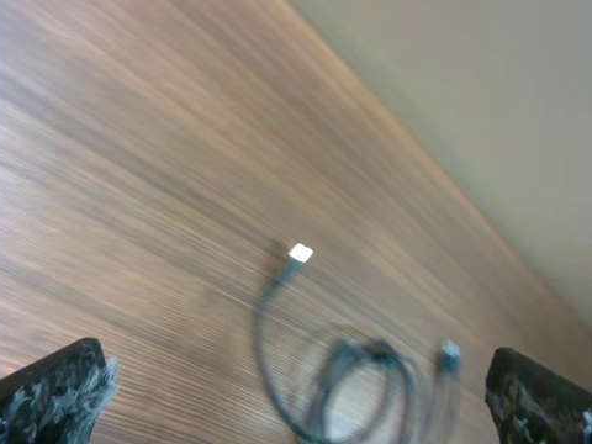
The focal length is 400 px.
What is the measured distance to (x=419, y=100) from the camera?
0.449 metres

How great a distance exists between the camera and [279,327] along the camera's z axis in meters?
0.323

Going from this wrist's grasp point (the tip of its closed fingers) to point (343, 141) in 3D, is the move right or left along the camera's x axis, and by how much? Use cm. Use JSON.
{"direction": "right", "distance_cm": 4.8}

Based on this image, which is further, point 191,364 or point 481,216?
point 481,216

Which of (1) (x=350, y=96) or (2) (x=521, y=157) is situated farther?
(2) (x=521, y=157)

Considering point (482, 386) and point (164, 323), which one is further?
point (482, 386)

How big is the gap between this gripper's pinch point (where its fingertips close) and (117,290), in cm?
19.7

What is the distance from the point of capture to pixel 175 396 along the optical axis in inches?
10.45

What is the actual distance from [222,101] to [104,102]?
0.092 meters

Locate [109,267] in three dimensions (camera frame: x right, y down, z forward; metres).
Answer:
(-0.119, 0.029, 0.255)

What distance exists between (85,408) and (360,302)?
1.037ft

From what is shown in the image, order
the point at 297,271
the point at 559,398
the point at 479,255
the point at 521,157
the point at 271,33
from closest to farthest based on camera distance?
the point at 559,398
the point at 297,271
the point at 271,33
the point at 521,157
the point at 479,255

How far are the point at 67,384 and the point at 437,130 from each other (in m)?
0.471

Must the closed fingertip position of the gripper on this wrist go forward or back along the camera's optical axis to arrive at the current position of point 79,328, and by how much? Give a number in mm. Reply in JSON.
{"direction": "forward", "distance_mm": 144}

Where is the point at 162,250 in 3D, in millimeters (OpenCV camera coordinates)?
(-92, 20, 277)

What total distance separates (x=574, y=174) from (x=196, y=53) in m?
0.434

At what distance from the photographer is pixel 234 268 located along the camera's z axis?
308 mm

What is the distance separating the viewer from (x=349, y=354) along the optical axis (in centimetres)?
36.2

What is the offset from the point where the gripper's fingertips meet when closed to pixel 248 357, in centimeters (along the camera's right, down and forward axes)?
(-3.6, 6.8, 20.7)

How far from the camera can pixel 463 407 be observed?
1.480 feet

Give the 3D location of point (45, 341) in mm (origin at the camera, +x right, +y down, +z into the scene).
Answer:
(-143, 68, 228)

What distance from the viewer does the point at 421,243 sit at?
0.455m

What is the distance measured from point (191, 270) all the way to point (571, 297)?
2.181 feet

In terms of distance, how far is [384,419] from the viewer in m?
0.374

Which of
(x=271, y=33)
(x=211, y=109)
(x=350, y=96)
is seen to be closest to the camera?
(x=211, y=109)

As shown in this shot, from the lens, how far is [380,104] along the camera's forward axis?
17.89 inches

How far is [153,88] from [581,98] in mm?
391
